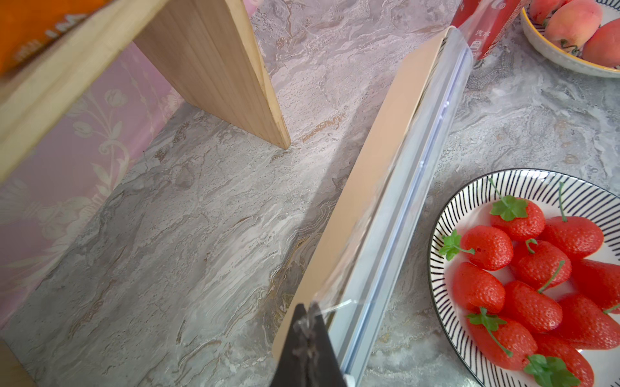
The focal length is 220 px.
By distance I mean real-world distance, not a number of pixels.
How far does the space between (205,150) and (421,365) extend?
1.173 ft

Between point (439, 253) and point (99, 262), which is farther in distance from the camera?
point (99, 262)

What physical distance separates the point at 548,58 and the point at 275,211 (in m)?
0.402

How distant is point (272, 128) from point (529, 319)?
11.73 inches

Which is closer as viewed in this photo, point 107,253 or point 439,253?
point 439,253

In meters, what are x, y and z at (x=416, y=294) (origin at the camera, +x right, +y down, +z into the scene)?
(0.114, 0.103, 0.229)

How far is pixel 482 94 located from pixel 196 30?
34.6 cm

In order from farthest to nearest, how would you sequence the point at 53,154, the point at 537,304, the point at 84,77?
the point at 53,154, the point at 537,304, the point at 84,77

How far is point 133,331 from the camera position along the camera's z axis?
0.835ft

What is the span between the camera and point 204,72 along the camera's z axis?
0.236m

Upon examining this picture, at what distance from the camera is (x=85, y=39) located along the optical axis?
8.8 centimetres

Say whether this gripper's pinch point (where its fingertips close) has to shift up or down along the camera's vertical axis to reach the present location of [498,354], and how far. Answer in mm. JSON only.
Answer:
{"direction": "down", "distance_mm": 72}

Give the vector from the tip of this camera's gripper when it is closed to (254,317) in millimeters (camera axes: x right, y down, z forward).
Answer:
(-59, 83, 147)

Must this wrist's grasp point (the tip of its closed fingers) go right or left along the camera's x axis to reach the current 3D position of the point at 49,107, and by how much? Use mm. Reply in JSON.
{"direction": "left", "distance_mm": 105}

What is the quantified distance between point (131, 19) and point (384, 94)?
29.3 cm

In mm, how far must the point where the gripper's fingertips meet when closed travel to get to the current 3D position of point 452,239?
175

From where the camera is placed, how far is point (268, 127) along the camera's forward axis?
272 millimetres

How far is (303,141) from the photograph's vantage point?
30.7cm

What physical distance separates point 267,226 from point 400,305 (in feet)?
0.557

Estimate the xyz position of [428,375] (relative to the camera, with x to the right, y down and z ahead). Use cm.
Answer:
(11.4, 16.5, 20.6)

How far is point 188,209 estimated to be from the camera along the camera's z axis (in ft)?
0.972

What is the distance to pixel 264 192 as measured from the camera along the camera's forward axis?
289 mm

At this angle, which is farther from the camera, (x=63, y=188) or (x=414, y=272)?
(x=63, y=188)

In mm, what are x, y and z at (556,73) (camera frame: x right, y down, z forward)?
(331, -145, 288)

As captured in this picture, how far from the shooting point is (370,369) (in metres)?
0.213

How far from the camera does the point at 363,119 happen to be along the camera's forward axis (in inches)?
12.01

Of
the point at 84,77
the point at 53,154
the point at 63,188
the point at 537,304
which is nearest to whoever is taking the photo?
the point at 84,77
